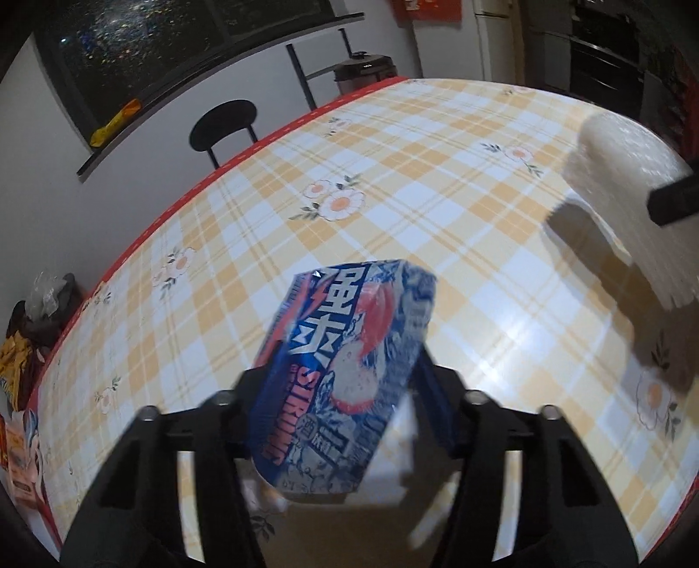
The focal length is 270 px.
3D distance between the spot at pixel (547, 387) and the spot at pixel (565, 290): 6.1 centimetres.
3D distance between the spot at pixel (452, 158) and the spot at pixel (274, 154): 22.5 centimetres.
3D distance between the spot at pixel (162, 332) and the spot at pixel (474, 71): 170.0 centimetres.
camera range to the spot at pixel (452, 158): 21.6 centimetres.
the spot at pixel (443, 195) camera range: 19.2 centimetres.
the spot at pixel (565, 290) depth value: 12.3 centimetres.
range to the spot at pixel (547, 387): 10.0 centimetres.
